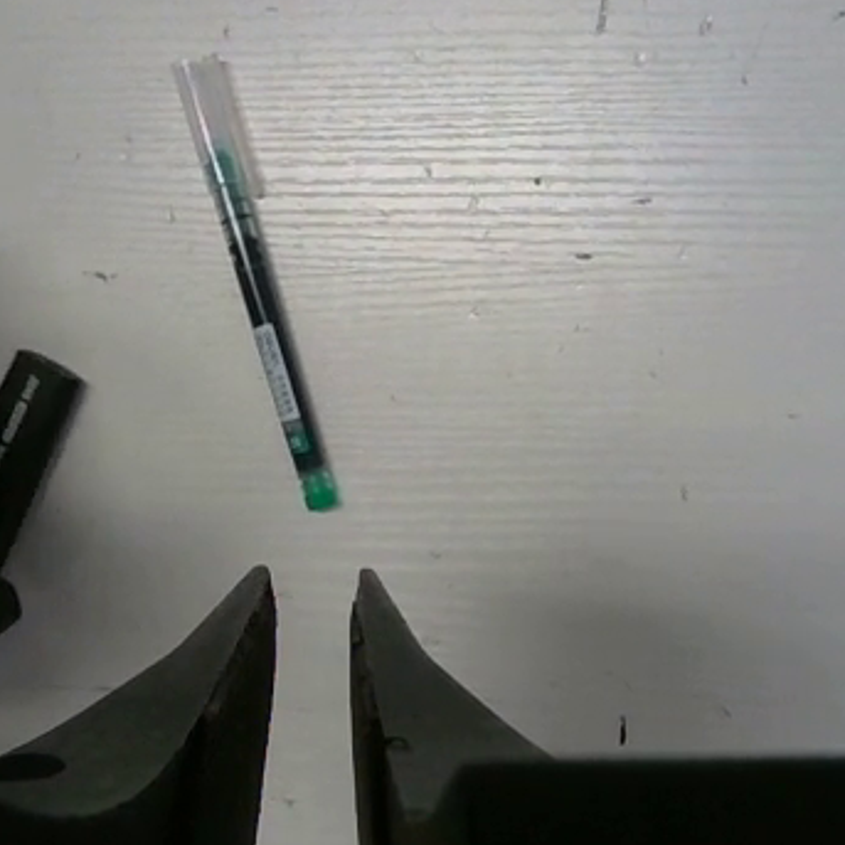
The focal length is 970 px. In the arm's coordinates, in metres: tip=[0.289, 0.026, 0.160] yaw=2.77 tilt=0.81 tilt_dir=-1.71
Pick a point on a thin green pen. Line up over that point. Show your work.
Thin green pen: pixel (208, 92)
Spot straight below the gripper: (449, 487)
Error right in the picture ≈ -0.075 m
Error up in the picture ≈ 0.119 m
Picture right, in the arm's axes = (cos(yaw), sin(yaw)) = (cos(2.77), sin(2.77)) = (-0.932, 0.363)
Picture up, in the arm's axes = (-sin(yaw), cos(yaw)) = (-0.363, -0.932)
Move = error right × picture right + error up × picture up = -0.075 × (-0.932, 0.363) + 0.119 × (-0.363, -0.932) = (0.027, -0.138) m
Goal = tip + move = (0.289, 0.026) + (0.027, -0.138) = (0.316, -0.112) m
Length of the move = √(0.027² + (-0.138)²) = 0.141 m
Lined up already (within 0.02 m)? 0.141 ≥ 0.02, so no
